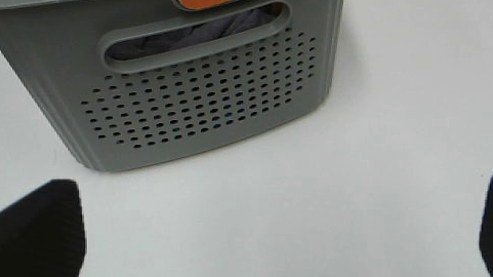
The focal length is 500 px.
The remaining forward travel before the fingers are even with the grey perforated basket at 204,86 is 0.226 m.
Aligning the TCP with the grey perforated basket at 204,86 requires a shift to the left.
